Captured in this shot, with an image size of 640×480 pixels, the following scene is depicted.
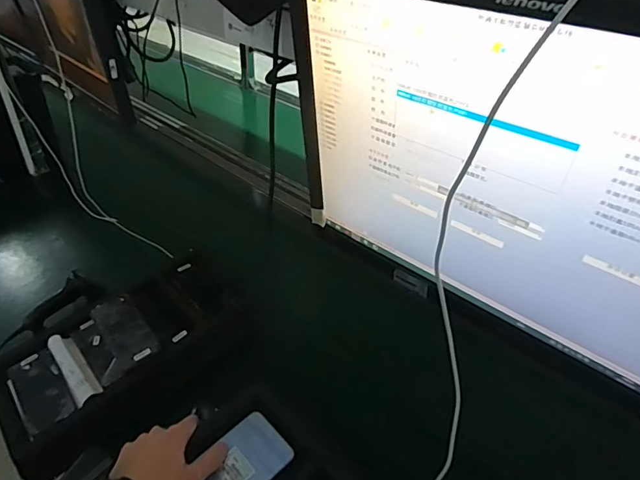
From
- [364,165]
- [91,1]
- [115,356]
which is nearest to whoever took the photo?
[364,165]

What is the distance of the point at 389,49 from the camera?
34.0 centimetres

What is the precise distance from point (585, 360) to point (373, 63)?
1.016ft

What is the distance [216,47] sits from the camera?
2.32m

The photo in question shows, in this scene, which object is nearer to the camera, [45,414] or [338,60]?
[338,60]

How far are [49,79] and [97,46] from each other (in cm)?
34.9

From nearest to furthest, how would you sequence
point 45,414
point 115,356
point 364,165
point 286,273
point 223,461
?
point 364,165, point 223,461, point 45,414, point 115,356, point 286,273

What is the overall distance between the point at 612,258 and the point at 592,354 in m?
0.11

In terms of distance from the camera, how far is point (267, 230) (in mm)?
970

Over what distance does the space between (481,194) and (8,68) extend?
143.6 centimetres

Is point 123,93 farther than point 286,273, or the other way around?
point 286,273

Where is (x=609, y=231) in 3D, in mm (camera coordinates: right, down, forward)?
(193, -6, 325)

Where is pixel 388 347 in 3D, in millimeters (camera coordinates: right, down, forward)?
(96, 156, 677)

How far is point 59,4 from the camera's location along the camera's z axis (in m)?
0.72

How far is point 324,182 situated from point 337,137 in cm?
7.1

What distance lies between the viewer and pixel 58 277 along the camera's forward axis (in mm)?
1083

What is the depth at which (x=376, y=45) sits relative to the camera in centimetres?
34.5

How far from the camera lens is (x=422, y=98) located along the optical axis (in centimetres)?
34.9

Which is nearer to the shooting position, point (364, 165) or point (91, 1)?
point (364, 165)

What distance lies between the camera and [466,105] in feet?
1.08

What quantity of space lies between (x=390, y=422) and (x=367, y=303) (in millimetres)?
172

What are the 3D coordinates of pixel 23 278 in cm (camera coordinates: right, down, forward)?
(-75.1, 9.8, 107.4)

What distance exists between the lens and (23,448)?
26.73 inches
